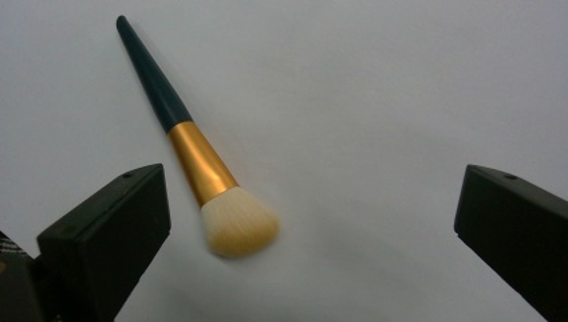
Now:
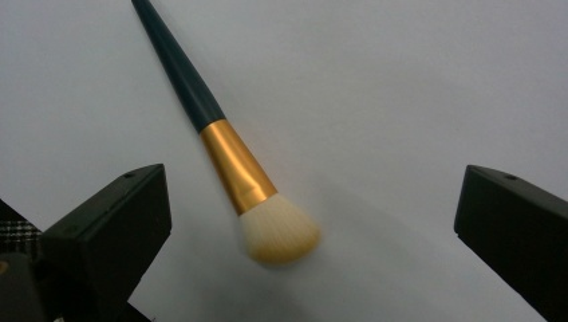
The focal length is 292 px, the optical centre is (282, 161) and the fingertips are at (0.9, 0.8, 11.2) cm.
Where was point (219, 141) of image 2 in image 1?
[184, 139]
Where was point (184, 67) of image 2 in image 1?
[158, 80]
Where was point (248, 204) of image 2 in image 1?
[209, 195]
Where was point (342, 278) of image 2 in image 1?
[303, 271]
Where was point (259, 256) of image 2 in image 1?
[218, 245]
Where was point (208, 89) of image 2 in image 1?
[177, 95]
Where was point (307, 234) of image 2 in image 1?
[265, 222]
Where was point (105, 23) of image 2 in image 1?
[92, 48]
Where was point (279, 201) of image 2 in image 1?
[238, 193]
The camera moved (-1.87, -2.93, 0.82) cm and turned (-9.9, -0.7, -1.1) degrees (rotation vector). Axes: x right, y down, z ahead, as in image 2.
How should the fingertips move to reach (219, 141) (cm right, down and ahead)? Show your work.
In image 1: (184, 139)
Lens distortion: small
Corrected for the turn = (184, 139) rotated by (9.9, 0.7, 1.1) degrees = (186, 85)
Disparity in y = 85 - 141 = -56 px
Pixels from centre = 85 - 161 = -76 px
Depth = (focal length · move down - pixels from centre · move ahead) / disparity = (292 · (-2.93) - (-76) · 0.82) / (-56) = (-855.56 - (-62.32)) / (-56) = -793.24 / (-56) = 14.2 cm
Right of the camera = (x - centre x) · depth / focal length = (219 - 282) · 14.2 / 292 = -3.1 cm
Down from the camera = (y - centre y) · depth / focal length = (141 - 161) · 14.2 / 292 = -1.0 cm
From the fingertips = (right, down, depth) - fingertips = (-3.1, -1.0, 14.2) - (0.9, 0.8, 11.2) = (-4.0, -1.8, 3.0) cm
Between the fingers? no
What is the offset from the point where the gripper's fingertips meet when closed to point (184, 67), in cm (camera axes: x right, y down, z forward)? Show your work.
In image 1: (158, 80)
Lens distortion: small
Corrected for the turn = (158, 80) rotated by (9.9, 0.7, 1.1) degrees = (156, 20)
Disparity in y = 20 - 67 = -47 px
Pixels from centre = 20 - 161 = -141 px
Depth = (focal length · move down - pixels from centre · move ahead) / disparity = (292 · (-2.93) - (-141) · 0.82) / (-47) = (-855.56 - (-115.62)) / (-47) = -739.94 / (-47) = 15.7 cm
Right of the camera = (x - centre x) · depth / focal length = (184 - 282) · 15.7 / 292 = -5.3 cm
Down from the camera = (y - centre y) · depth / focal length = (67 - 161) · 15.7 / 292 = -5.1 cm
From the fingertips = (right, down, depth) - fingertips = (-5.3, -5.1, 15.7) - (0.9, 0.8, 11.2) = (-6.2, -5.9, 4.5) cm
Between the fingers? no
